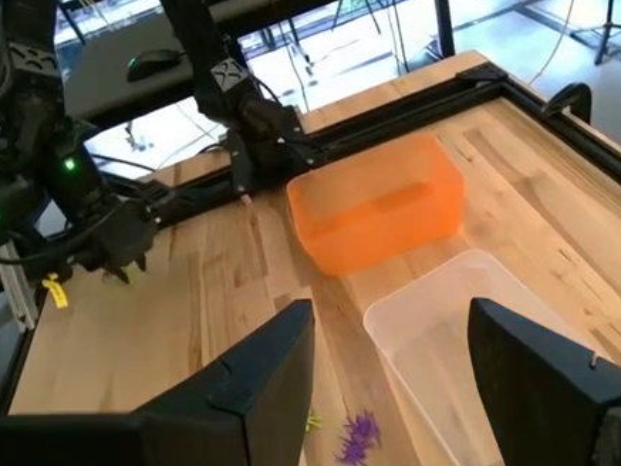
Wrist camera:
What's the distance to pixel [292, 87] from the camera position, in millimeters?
approximately 2883 millimeters

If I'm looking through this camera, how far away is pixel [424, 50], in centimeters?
approximately 275.4 centimeters

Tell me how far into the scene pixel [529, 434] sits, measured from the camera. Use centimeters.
approximately 7.3 centimeters

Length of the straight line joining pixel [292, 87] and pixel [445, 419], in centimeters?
approximately 273.9 centimeters

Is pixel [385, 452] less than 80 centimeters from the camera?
yes

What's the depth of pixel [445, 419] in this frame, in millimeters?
approximately 364 millimeters

